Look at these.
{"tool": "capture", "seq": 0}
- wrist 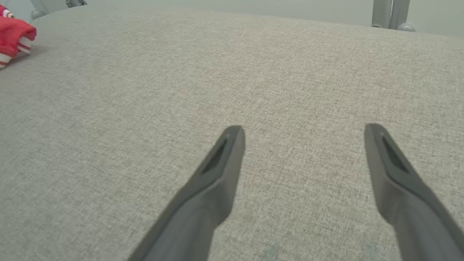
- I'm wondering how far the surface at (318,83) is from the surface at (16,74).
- 32.1 cm
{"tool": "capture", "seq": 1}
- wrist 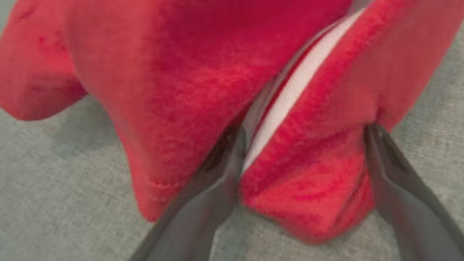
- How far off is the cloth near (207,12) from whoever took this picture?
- 7.1 cm
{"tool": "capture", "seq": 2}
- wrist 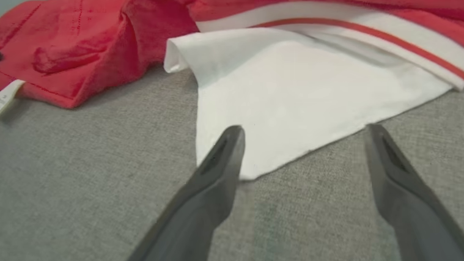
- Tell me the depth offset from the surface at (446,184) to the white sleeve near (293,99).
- 4.9 cm
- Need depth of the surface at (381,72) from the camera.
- 14.1 cm
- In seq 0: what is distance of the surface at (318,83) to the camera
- 23.7 cm
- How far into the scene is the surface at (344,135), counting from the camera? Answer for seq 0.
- 18.8 cm
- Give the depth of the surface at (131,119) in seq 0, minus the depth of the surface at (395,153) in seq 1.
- 17.1 cm
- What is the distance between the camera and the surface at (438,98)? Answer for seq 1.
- 10.3 cm
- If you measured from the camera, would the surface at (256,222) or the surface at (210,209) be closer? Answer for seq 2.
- The surface at (210,209)
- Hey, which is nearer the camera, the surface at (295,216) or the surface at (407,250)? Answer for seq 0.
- The surface at (407,250)
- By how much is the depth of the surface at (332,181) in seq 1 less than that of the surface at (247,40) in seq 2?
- 9.0 cm
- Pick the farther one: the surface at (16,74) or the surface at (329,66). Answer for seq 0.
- The surface at (16,74)
